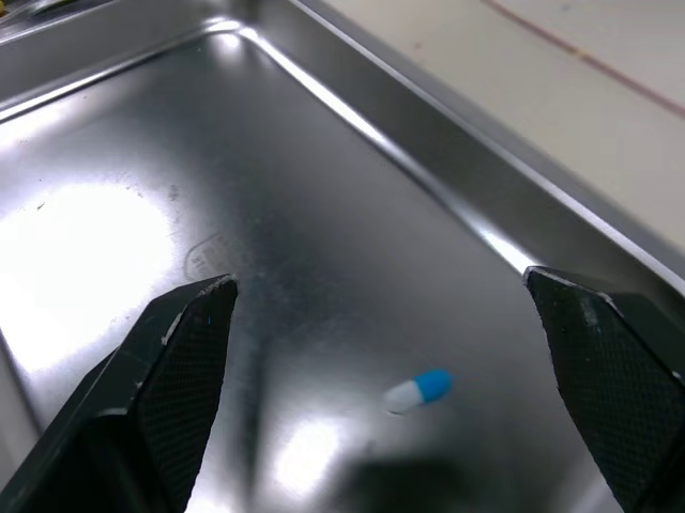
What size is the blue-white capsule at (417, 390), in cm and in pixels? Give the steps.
Physical size ≈ 2.1 cm
Endpoints: (385, 403), (451, 378)
Size in the image = √((451 − 385)² + (403 − 378)²) = 71 px
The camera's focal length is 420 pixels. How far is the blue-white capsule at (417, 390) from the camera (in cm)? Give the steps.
Depth = focal length × physical size / size in the image = 420 × 2.1 / 71 = 12.4 cm
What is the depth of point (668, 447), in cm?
5.7
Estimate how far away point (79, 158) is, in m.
0.174
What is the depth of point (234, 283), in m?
0.099
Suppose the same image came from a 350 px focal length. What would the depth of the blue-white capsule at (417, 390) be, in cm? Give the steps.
Depth = focal length × physical size / size in the image = 350 × 2.1 / 71 = 10.4 cm
